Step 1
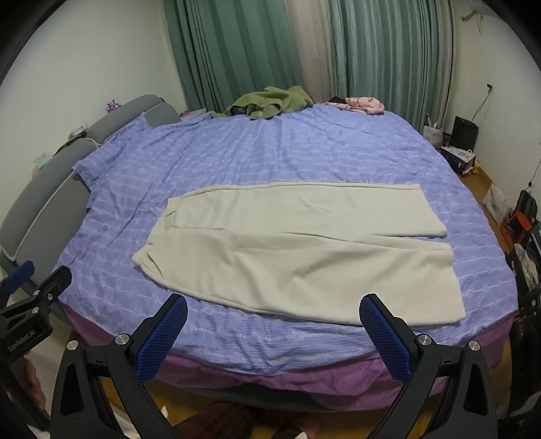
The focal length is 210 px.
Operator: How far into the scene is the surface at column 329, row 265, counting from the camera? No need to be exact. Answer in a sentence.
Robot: The distance from the camera to the surface at column 329, row 265 comes out to 464 mm.
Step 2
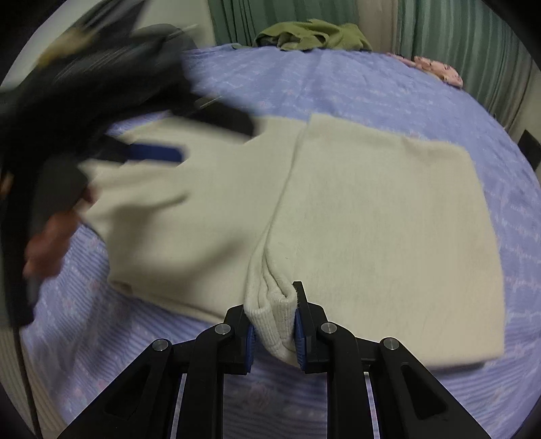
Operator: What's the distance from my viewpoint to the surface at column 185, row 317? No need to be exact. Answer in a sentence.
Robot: The surface at column 185, row 317 has a depth from the camera of 148 mm.
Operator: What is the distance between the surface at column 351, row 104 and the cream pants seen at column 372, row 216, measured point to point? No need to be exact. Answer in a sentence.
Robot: The distance of the surface at column 351, row 104 from the cream pants seen at column 372, row 216 is about 245 mm.
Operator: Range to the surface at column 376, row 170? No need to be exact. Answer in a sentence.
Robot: From the look of it, the surface at column 376, row 170 is 192 mm from the camera.
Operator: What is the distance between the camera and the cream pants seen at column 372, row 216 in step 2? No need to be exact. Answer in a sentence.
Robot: Along the camera's viewing axis, the cream pants seen at column 372, row 216 in step 2 is 167 mm out.
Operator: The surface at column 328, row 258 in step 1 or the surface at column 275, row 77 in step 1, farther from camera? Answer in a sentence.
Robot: Looking at the surface at column 328, row 258 in step 1 and the surface at column 275, row 77 in step 1, the one further back is the surface at column 275, row 77 in step 1.
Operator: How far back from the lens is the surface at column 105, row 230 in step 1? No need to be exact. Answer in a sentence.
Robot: The depth at the surface at column 105, row 230 in step 1 is 674 mm.
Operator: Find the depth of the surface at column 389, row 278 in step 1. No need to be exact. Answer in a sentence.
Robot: The z-distance from the camera to the surface at column 389, row 278 in step 1 is 424 mm.
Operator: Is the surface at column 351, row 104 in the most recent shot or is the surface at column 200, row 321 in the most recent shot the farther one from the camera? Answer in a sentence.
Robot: Between the surface at column 351, row 104 in the most recent shot and the surface at column 200, row 321 in the most recent shot, the one lying at greater depth is the surface at column 351, row 104 in the most recent shot.
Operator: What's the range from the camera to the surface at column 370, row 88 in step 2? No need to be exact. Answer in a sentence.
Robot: From where the picture was taken, the surface at column 370, row 88 in step 2 is about 337 mm away.
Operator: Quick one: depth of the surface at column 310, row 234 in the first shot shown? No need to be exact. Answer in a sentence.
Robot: Seen from the camera, the surface at column 310, row 234 in the first shot shown lies at a depth of 523 mm.
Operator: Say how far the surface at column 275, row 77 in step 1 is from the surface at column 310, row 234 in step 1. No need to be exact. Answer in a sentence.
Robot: The surface at column 275, row 77 in step 1 and the surface at column 310, row 234 in step 1 sit about 2188 mm from each other.
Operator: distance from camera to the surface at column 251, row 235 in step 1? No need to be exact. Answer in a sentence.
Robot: The surface at column 251, row 235 in step 1 is at a depth of 541 mm.
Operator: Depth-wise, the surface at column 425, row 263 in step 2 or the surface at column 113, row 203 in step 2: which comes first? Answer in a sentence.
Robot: Between the surface at column 113, row 203 in step 2 and the surface at column 425, row 263 in step 2, the nearer to the camera turns out to be the surface at column 425, row 263 in step 2.
